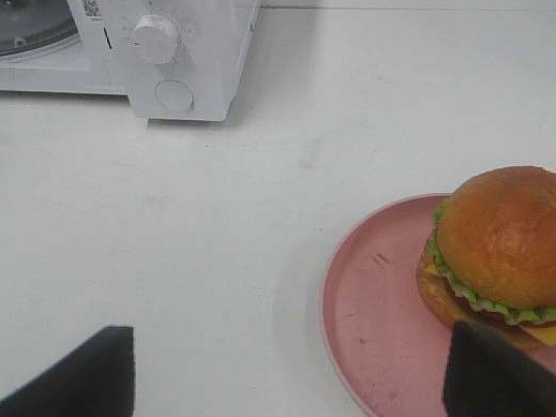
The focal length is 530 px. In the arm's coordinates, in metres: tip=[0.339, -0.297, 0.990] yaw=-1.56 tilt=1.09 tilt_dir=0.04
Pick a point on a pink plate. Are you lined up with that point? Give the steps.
Pink plate: at (376, 309)
Going straight down, the gripper lands: below the image
Gap right in the image ≈ 0.060 m
Gap up in the image ≈ 0.159 m
Image right, in the arm's axes = (cos(yaw), sin(yaw)) = (cos(-1.56), sin(-1.56)) = (0.011, -1.000)
Image up, in the arm's axes = (-sin(yaw), cos(yaw)) = (1.000, 0.011)
Move = gap right * image right + gap up * image up = 0.060 * (0.011, -1.000) + 0.159 * (1.000, 0.011) = (0.160, -0.058) m
Target = tip + move = (0.339, -0.297) + (0.160, -0.058) = (0.499, -0.355) m
Length of the move = sqrt(0.160^2 + (-0.058)^2) = 0.170 m
Lined up (within 0.02 m)? 0.170 >= 0.02, so no
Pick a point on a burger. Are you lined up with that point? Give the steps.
Burger: at (520, 238)
Going straight down, the gripper lands: below the image
Gap right in the image ≈ 0.133 m
Gap up in the image ≈ 0.145 m
Image right, in the arm's axes = (cos(yaw), sin(yaw)) = (cos(-1.56), sin(-1.56)) = (0.011, -1.000)
Image up, in the arm's axes = (-sin(yaw), cos(yaw)) = (1.000, 0.011)
Move = gap right * image right + gap up * image up = 0.133 * (0.011, -1.000) + 0.145 * (1.000, 0.011) = (0.146, -0.131) m
Target = tip + move = (0.339, -0.297) + (0.146, -0.131) = (0.485, -0.428) m
Length of the move = sqrt(0.146^2 + (-0.131)^2) = 0.196 m
Lined up (within 0.02 m)? 0.196 >= 0.02, so no
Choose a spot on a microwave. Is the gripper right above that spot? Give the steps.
Microwave: at (178, 40)
Going straight down, the gripper lands: below the image
Gap right in the image ≈ -0.094 m
Gap up in the image ≈ 0.355 m
Image right, in the arm's axes = (cos(yaw), sin(yaw)) = (cos(-1.56), sin(-1.56)) = (0.011, -1.000)
Image up, in the arm's axes = (-sin(yaw), cos(yaw)) = (1.000, 0.011)
Move = gap right * image right + gap up * image up = -0.094 * (0.011, -1.000) + 0.355 * (1.000, 0.011) = (0.354, 0.098) m
Target = tip + move = (0.339, -0.297) + (0.354, 0.098) = (0.693, -0.199) m
Length of the move = sqrt(0.354^2 + 0.098^2) = 0.367 m
Lined up (within 0.02 m)? 0.367 >= 0.02, so no
